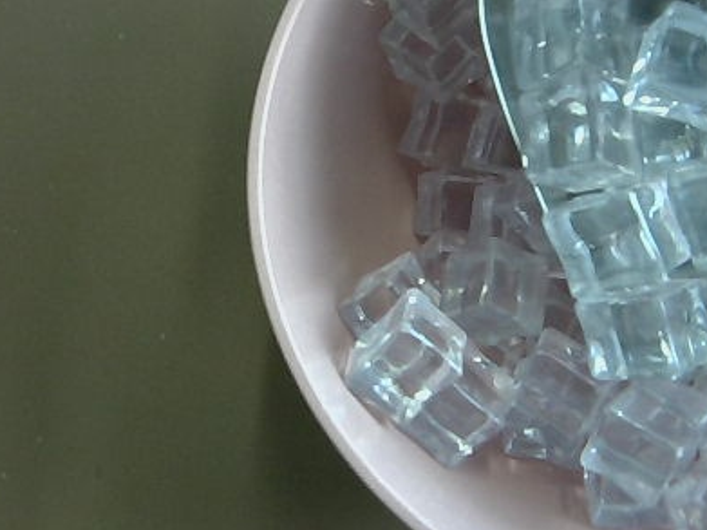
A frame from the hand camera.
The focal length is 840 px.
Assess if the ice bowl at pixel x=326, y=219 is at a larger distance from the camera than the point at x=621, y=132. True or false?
true
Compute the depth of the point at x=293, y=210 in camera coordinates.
about 21 cm
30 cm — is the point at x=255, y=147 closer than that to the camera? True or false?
true
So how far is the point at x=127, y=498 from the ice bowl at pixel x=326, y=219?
about 13 cm
